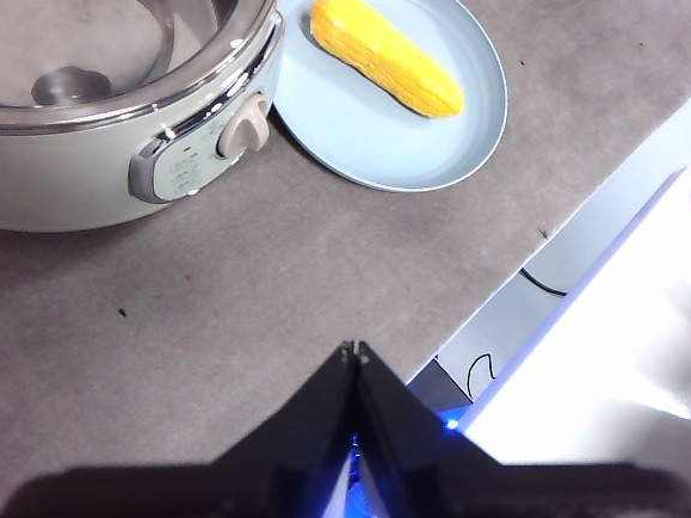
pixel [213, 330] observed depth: 34.1 centimeters
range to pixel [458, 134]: 42.2 centimeters
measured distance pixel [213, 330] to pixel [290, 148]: 14.1 centimeters
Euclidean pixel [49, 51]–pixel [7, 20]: 3.0 centimeters
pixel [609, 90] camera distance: 49.6 centimeters
